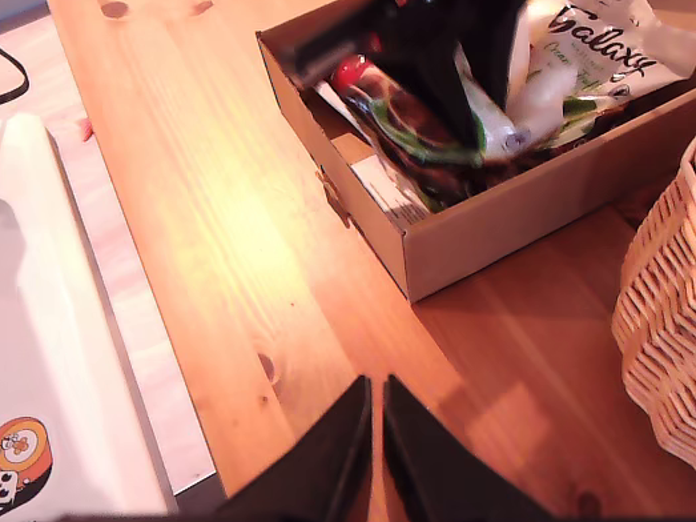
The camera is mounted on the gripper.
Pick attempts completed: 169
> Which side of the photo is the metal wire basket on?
The right, but it is woven wicker.
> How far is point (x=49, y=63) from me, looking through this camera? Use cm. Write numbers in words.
one hundred eighty-eight centimetres
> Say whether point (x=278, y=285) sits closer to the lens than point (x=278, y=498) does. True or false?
false
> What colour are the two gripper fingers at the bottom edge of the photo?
Black.
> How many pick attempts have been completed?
A total of 169 pick attempts have been completed.
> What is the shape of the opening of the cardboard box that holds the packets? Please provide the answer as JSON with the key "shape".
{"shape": "rectangular"}
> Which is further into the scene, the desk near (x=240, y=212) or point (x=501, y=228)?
the desk near (x=240, y=212)
